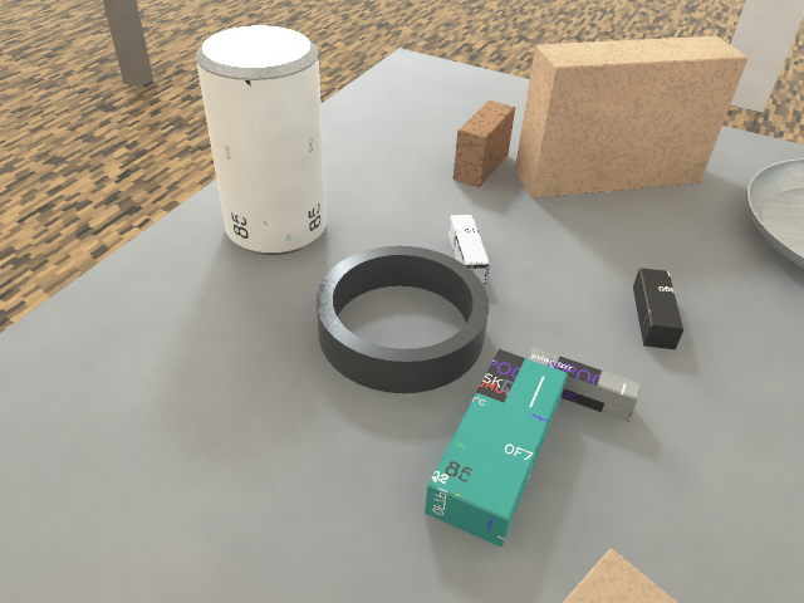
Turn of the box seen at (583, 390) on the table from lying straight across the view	25°
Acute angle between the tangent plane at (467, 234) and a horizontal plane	0°
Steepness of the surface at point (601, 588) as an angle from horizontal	0°
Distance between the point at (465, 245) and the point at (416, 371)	0.11 m
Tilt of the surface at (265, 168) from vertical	0°
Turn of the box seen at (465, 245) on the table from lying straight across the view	82°
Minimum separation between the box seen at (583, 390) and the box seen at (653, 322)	0.05 m
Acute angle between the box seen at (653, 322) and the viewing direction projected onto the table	6°
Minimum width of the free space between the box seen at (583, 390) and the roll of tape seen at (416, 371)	0.03 m
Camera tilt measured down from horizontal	42°
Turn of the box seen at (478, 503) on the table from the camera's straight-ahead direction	24°
